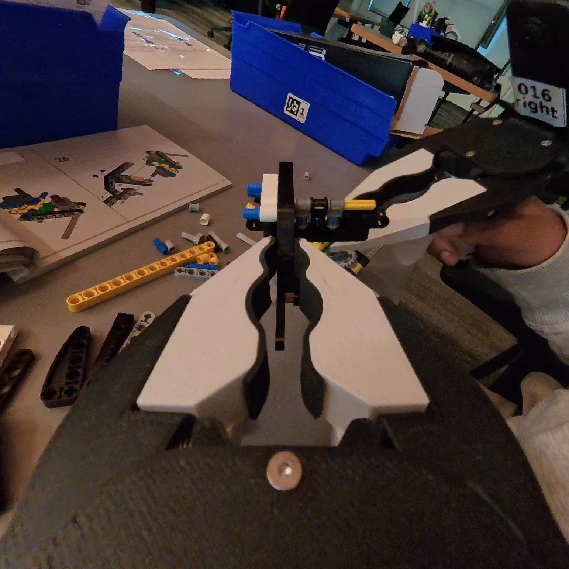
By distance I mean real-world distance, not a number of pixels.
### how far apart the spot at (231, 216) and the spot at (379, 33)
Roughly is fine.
Just about 182 centimeters.

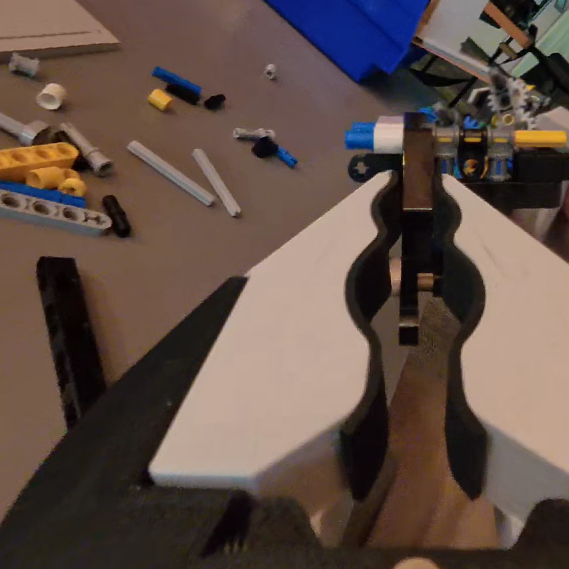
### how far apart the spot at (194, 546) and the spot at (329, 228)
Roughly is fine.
Just about 6 centimeters.

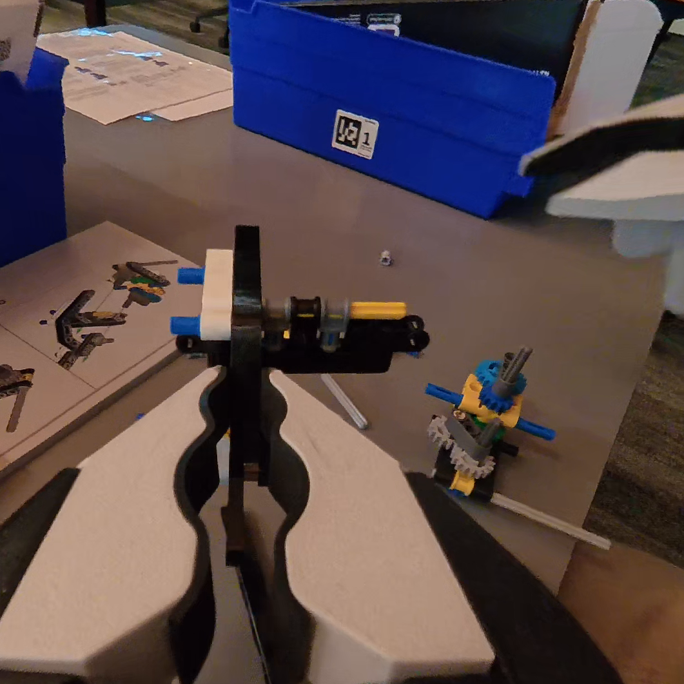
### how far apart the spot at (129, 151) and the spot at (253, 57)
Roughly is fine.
Just about 14 centimeters.

